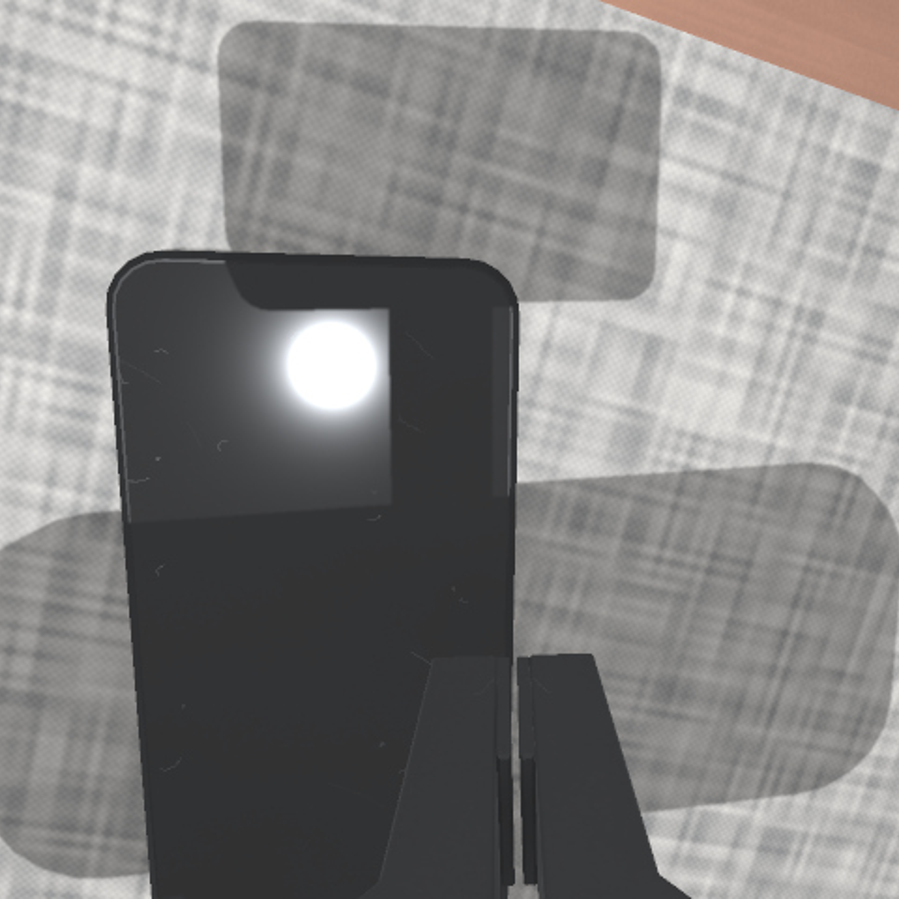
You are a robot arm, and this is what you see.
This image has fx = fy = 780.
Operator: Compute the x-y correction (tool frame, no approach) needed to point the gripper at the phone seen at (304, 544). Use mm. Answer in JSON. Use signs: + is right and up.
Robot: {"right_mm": -38, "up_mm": 12}
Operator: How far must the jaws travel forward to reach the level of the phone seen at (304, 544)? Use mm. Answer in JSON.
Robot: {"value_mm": 34}
